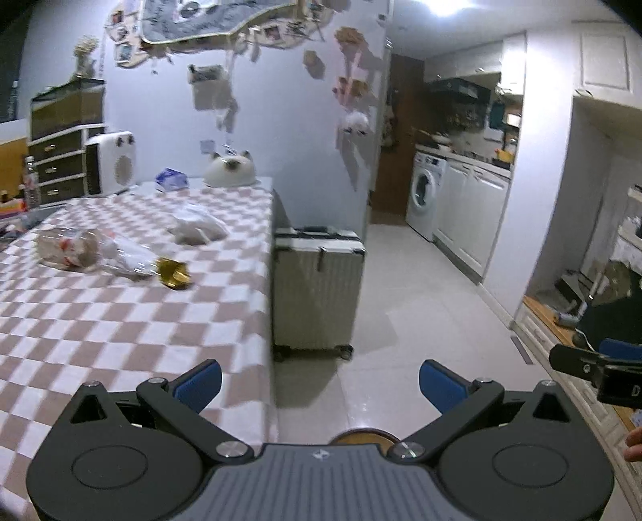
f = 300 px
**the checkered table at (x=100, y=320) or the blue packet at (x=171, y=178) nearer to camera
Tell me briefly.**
The checkered table is nearer.

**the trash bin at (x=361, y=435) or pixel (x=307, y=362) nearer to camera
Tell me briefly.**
The trash bin at (x=361, y=435) is nearer.

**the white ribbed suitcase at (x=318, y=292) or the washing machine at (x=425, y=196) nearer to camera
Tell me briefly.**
The white ribbed suitcase is nearer.

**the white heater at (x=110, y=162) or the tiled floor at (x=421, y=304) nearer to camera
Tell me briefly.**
The white heater is nearer.

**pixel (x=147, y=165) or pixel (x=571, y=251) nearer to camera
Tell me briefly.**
Pixel (x=147, y=165) is nearer.

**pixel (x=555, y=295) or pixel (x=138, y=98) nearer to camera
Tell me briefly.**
Pixel (x=138, y=98) is nearer.

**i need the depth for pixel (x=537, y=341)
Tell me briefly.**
Depth: 4.6 feet.

